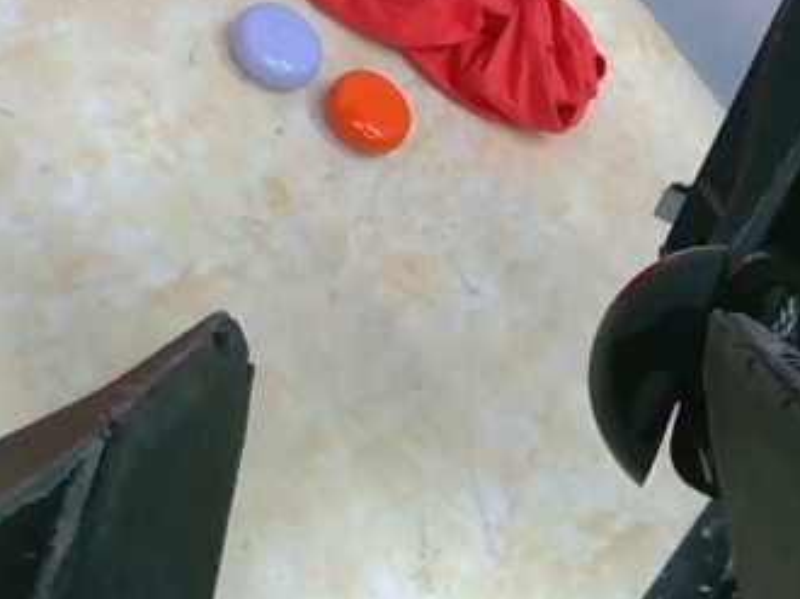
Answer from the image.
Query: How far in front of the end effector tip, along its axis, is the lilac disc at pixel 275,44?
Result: About 11.9 in
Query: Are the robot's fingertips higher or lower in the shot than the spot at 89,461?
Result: Higher
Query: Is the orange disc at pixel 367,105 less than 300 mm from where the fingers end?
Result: No
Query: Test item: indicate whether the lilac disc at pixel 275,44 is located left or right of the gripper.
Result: Left
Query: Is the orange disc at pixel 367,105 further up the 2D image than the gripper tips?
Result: Yes
